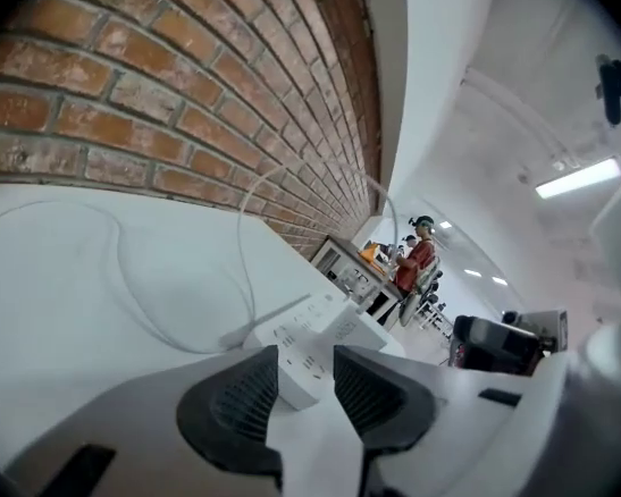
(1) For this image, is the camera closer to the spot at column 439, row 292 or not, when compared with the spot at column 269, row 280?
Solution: no
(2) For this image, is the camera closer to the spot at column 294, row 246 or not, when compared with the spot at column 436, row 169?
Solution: yes
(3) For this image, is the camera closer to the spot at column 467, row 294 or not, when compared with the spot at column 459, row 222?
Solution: no
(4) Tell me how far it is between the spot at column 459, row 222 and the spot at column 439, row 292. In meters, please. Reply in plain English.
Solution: Roughly 2.74m in a straight line.
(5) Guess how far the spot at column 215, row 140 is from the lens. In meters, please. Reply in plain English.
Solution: It's roughly 0.30m from the lens.
